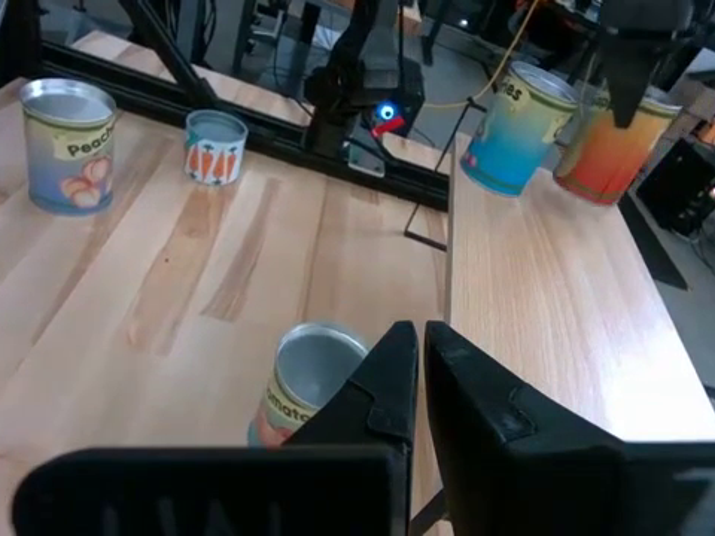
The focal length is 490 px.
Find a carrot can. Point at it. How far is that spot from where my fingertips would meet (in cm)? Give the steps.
Where the fingertips would meet: pixel (429, 351), depth: about 10.9 cm
Carrot can: pixel (605, 157), depth: about 41.6 cm
Forward = object depth - fingertip depth = 41.6 - 10.9 = 30.7 cm
Right of the fingertips: about 18.2 cm
Down from the fingertips: about -11.4 cm
Distance = sqrt(forward^2 + right^2 + down^2) = sqrt(30.7^2 + 18.2^2 + (-11.4)^2) = 37.5 cm
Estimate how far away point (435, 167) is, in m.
0.72
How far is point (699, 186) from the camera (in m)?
3.24
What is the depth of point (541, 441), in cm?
5.9
